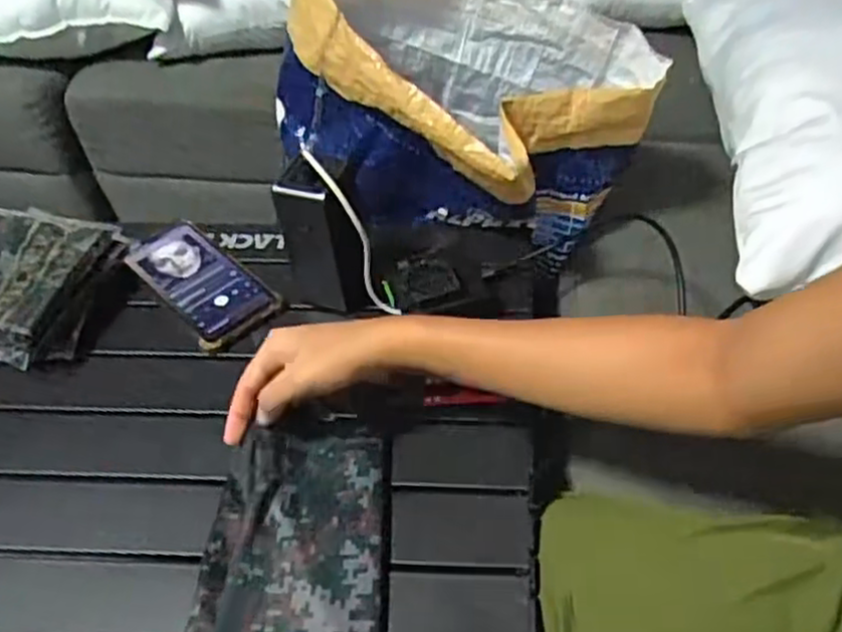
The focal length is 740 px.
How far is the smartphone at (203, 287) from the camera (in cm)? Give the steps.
Edge pixels: (159, 233), (249, 333)
Physical size parallel to the image plane ≈ 12.2 cm
Size in the image = √((249 − 159)² + (333 − 233)²) = 135 px
Depth = focal length × physical size / size in the image = 740 × 12.2 / 135 = 66.9 cm
